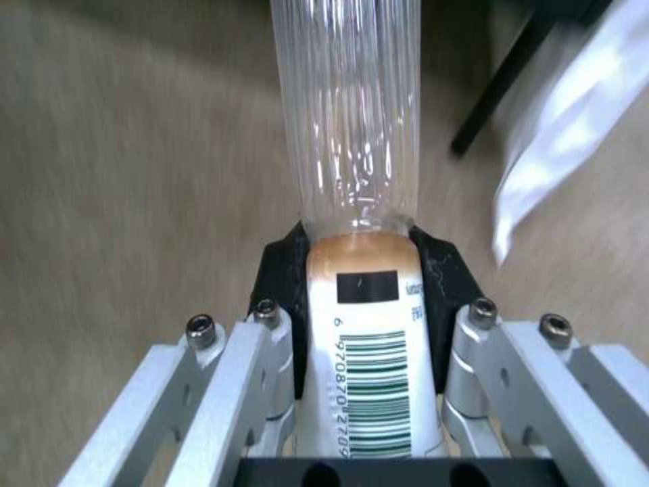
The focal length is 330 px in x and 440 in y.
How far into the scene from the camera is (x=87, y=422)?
0.329 m

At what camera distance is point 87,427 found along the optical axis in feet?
1.075

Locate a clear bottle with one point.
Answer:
(354, 136)

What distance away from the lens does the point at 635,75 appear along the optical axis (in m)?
0.316
